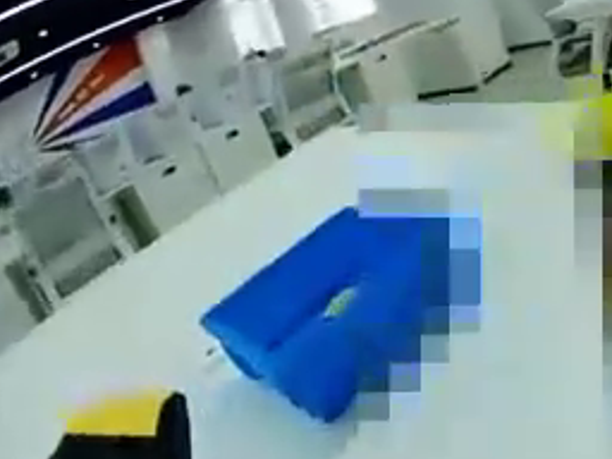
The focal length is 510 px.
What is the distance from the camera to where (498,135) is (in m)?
0.817

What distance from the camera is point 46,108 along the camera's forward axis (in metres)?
5.774

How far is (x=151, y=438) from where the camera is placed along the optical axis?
9.4cm

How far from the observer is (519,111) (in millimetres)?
879

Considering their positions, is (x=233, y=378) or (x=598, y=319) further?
(x=233, y=378)

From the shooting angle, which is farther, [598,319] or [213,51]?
[213,51]

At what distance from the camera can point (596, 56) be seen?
6.677 feet

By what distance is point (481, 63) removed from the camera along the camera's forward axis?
4.296 m

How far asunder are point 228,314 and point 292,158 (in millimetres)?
826

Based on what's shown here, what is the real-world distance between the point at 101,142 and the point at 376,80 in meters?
1.807

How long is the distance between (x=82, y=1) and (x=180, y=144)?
4.131 metres

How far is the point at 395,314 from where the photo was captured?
1.451ft

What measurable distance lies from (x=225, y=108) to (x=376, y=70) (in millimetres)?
1073

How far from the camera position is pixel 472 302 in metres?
0.457

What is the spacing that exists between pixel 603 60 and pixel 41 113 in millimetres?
6206

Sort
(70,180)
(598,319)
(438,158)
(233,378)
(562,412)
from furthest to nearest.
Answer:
(70,180)
(438,158)
(233,378)
(598,319)
(562,412)

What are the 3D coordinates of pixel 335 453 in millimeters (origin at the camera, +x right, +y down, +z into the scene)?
(13, 177, 375)

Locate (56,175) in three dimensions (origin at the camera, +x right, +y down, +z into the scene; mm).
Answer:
(-1196, -197, 2153)

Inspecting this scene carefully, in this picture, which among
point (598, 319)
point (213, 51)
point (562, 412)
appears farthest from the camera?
point (213, 51)

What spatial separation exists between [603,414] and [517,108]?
75.3 cm

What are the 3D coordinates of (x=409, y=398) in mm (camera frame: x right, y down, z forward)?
(77, 138, 389)

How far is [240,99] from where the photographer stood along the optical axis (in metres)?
2.789
